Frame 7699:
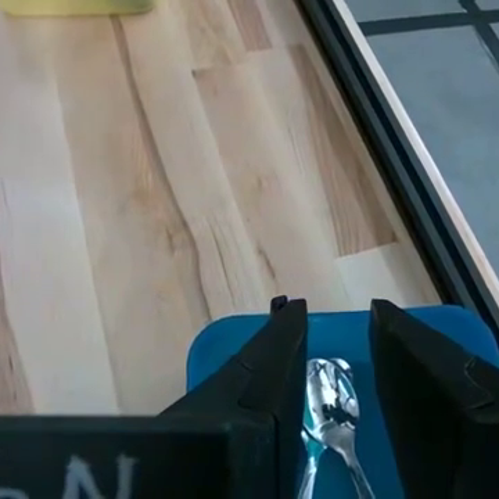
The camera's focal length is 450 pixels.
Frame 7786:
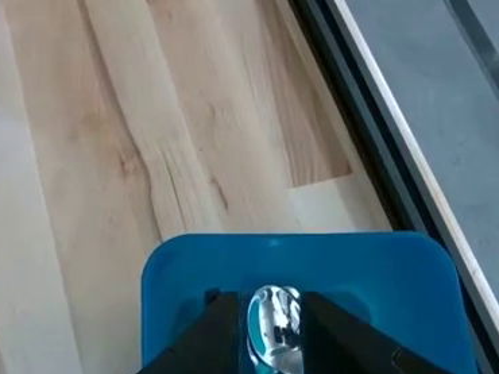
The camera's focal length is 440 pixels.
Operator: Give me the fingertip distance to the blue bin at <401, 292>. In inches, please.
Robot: 4.0in
